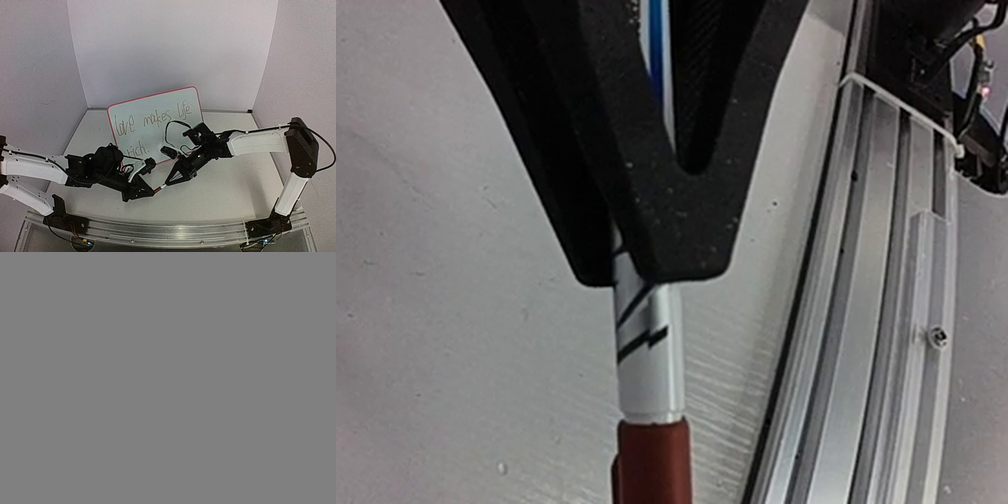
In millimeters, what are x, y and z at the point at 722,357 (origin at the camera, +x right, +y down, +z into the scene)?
(22, 45, 265)

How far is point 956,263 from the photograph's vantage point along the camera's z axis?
334mm

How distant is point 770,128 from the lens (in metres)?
0.35

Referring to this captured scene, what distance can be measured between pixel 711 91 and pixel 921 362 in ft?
0.79

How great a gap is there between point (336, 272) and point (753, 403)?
18.0cm

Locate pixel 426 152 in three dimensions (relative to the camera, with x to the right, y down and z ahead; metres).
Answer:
(-0.108, -0.045, 0.258)

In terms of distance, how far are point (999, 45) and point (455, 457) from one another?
0.58 m

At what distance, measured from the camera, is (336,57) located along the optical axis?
0.26 meters

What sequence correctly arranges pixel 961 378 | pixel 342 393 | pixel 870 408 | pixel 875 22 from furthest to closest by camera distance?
pixel 875 22 > pixel 961 378 > pixel 870 408 > pixel 342 393

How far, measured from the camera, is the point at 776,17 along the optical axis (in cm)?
9.4

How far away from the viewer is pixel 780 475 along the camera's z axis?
9.33 inches

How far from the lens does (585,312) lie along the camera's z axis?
25.1cm

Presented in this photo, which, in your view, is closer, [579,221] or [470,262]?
[579,221]

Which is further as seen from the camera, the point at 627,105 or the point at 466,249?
the point at 466,249

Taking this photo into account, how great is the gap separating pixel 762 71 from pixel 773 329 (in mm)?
202

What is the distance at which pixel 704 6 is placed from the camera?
9.8cm

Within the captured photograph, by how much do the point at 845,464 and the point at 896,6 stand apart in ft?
1.16

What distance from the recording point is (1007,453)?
0.938 feet

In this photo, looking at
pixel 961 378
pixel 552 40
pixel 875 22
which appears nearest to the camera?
pixel 552 40

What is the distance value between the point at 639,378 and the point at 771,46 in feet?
0.18

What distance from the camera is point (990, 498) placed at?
10.55 inches

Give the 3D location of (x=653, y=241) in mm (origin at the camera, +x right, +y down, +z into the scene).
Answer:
(-3, -1, 83)

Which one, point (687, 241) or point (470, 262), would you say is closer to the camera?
point (687, 241)
